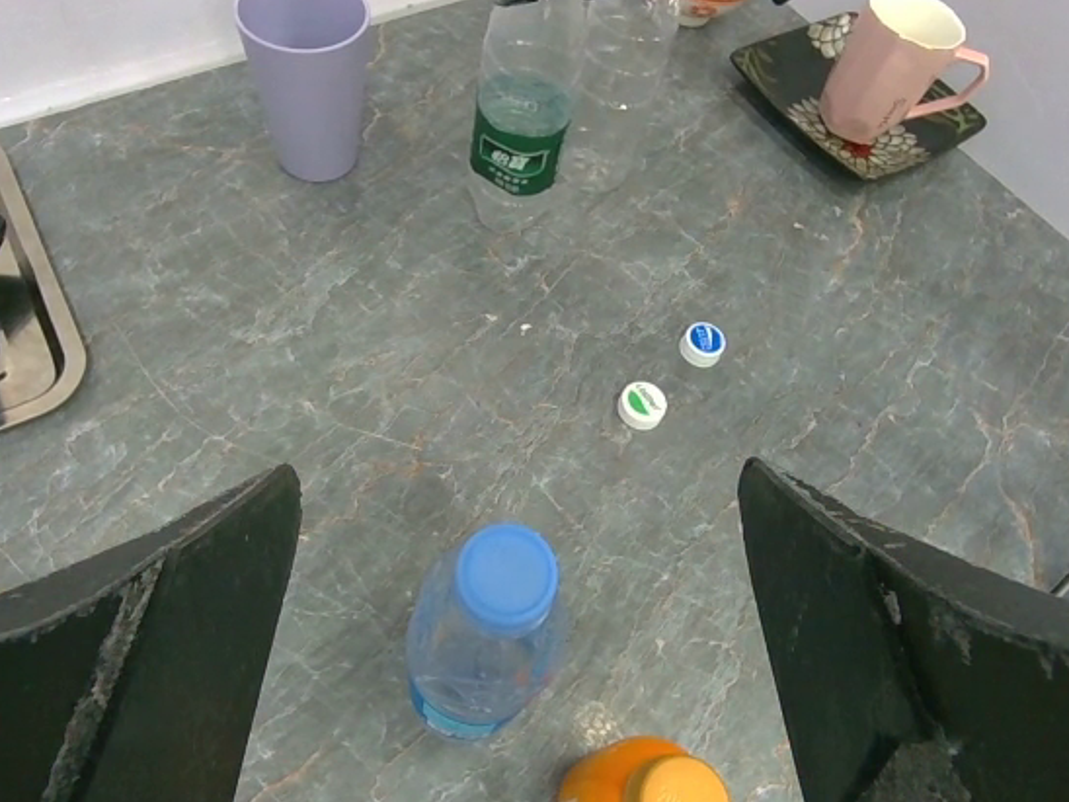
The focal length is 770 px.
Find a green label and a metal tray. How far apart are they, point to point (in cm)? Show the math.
Green label: pixel (514, 160), depth ≈ 52.0 cm
Metal tray: pixel (12, 324), depth ≈ 49.2 cm
Gap across the image ≈ 34.5 cm
Depth gap = 52.0 − 49.2 = 2.8 cm
Total distance = √(gap across the image² + depth gap²) = √(34.5² + 2.8²) = 34.6 cm
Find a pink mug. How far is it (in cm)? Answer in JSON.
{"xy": [904, 38], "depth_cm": 59.8}
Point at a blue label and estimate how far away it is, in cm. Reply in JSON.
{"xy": [705, 336], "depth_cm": 55.4}
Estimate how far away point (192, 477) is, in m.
0.460
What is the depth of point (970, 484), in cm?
54.0
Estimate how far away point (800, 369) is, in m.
0.570
